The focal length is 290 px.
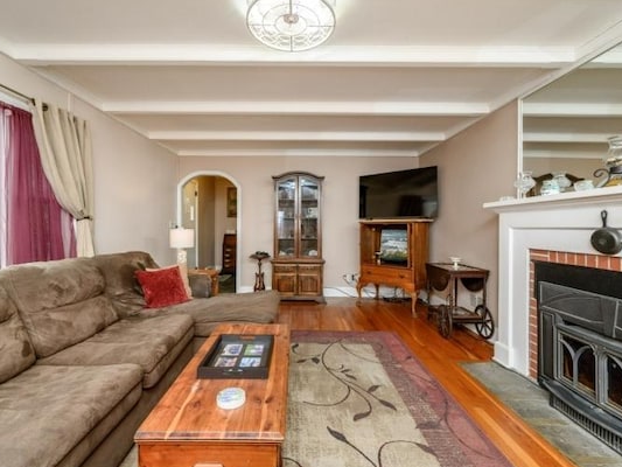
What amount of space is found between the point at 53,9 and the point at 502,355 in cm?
415

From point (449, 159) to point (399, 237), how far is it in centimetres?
126

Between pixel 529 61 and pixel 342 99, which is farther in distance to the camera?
pixel 342 99

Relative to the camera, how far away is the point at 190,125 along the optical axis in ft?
12.2

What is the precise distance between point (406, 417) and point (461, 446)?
1.01 ft

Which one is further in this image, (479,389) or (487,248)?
(487,248)

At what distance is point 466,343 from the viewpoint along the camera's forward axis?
309cm

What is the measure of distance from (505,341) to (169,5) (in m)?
3.54

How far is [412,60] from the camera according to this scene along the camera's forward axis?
2129mm

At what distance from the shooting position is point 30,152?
2.17m

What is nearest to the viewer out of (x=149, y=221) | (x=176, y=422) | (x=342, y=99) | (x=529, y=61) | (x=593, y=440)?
(x=176, y=422)

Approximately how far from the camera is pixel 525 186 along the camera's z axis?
8.12ft

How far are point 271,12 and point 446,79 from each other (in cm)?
178

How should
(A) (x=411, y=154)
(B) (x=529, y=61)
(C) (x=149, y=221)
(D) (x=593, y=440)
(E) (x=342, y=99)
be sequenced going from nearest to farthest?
1. (D) (x=593, y=440)
2. (B) (x=529, y=61)
3. (E) (x=342, y=99)
4. (C) (x=149, y=221)
5. (A) (x=411, y=154)

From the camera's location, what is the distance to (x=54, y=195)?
234 centimetres

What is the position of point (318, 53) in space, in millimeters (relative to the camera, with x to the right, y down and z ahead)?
(46, -1295, 2093)

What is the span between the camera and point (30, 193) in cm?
217

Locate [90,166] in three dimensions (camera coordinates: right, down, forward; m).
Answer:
(-2.11, -0.65, 2.72)

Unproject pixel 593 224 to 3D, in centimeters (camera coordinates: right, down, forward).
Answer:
(177, -6, 193)

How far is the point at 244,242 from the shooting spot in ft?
16.4

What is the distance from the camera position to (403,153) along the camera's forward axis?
500 cm

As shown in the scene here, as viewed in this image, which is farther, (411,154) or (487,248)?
(411,154)

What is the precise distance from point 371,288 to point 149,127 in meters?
4.14
